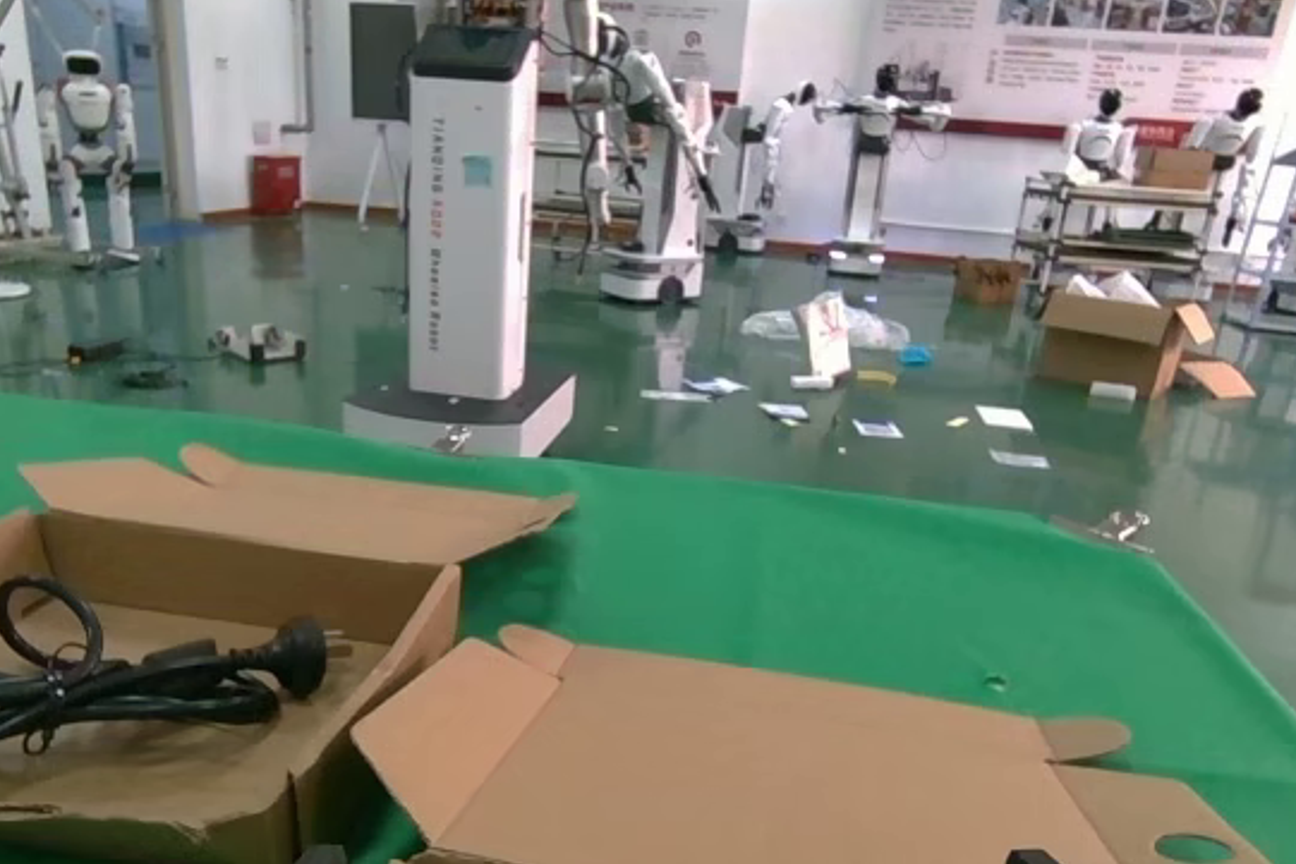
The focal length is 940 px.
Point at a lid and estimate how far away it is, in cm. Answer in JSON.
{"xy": [336, 513], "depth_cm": 60.3}
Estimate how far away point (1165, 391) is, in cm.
442.8
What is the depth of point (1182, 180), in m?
5.797
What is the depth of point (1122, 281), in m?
4.597
